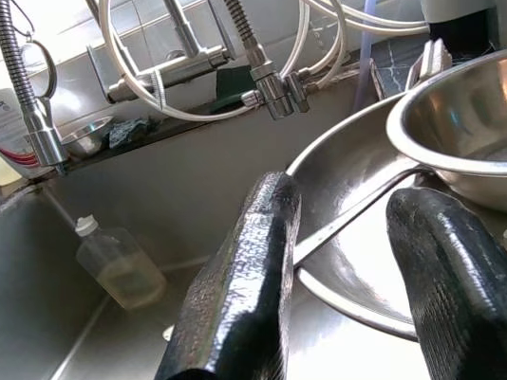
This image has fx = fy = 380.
the bottle seen at (110,253) grasp width = 0.081 m
farther from lens, the faucet seen at (50,153) or the small bowl seen at (84,142) = the small bowl
the small bowl seen at (84,142) to the bottle seen at (110,253) dist = 0.168 m
the bottle seen at (110,253) range from camera = 0.573 m
